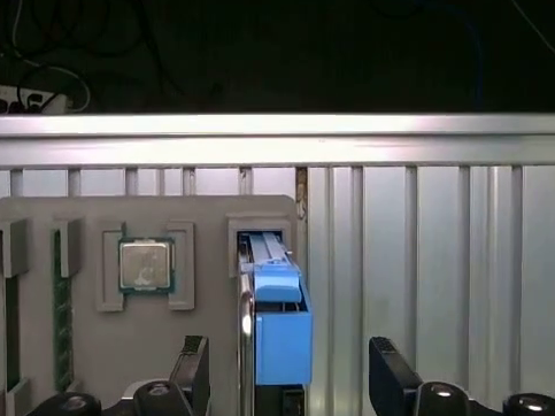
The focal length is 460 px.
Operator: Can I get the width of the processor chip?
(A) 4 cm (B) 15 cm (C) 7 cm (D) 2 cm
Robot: A
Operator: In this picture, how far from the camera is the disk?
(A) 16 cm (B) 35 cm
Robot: A
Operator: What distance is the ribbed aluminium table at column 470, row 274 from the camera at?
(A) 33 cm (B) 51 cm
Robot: A
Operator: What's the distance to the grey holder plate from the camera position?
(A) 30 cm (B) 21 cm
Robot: A
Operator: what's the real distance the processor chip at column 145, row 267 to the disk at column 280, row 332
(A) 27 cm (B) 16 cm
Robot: B
